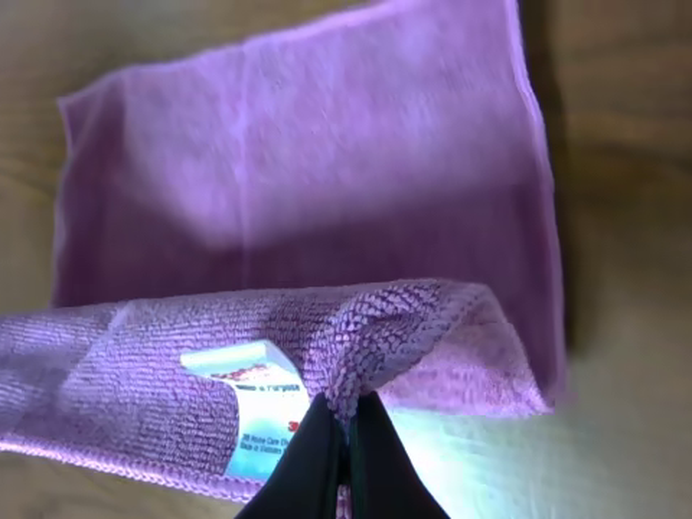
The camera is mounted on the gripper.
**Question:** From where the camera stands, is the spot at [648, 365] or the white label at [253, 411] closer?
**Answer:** white label at [253, 411]

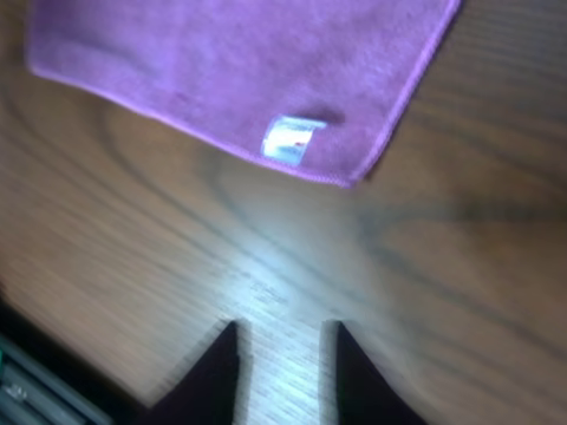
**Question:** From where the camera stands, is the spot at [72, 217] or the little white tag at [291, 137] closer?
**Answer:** little white tag at [291, 137]

